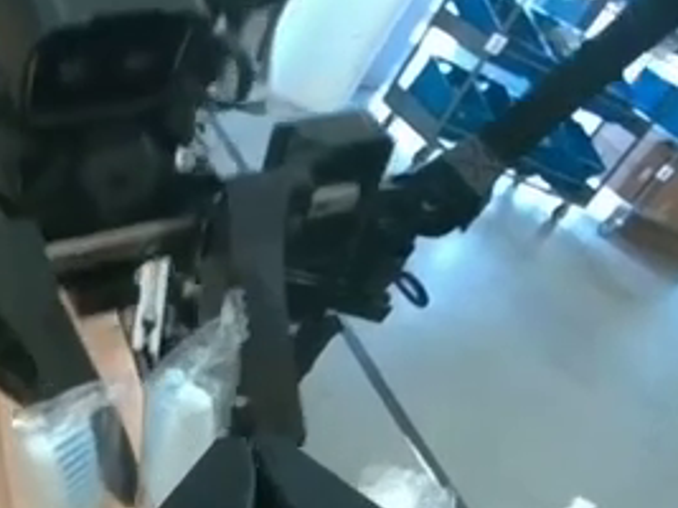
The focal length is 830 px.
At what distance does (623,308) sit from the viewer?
4773mm

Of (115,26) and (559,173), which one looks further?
(559,173)

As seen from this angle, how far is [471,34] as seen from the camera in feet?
16.133

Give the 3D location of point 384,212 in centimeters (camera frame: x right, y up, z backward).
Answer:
(3.5, 3.4, -71.8)

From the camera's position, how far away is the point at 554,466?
2.786 m

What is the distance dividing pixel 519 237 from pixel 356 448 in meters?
2.999

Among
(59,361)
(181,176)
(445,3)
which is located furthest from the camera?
(445,3)

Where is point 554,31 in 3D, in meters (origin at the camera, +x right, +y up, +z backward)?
(1.151, 1.213, -4.948)

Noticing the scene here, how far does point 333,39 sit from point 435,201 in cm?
420.4

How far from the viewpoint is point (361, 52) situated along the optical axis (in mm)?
4886

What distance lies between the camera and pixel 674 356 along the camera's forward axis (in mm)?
4559

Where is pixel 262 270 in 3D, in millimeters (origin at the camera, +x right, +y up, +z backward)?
(-22, -5, -234)

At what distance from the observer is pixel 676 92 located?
5.428 m

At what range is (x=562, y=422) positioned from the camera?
3.101 metres

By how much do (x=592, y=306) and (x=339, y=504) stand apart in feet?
15.441

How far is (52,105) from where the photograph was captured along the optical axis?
0.691ft

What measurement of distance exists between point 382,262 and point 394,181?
0.071 meters

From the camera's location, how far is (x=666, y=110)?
5452 mm

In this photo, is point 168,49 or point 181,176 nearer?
point 168,49

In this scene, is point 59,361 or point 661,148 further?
point 661,148

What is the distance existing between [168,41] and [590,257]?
17.625ft

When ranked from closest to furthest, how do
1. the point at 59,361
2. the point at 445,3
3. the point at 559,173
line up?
the point at 59,361, the point at 445,3, the point at 559,173

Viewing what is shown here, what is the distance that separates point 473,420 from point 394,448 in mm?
476
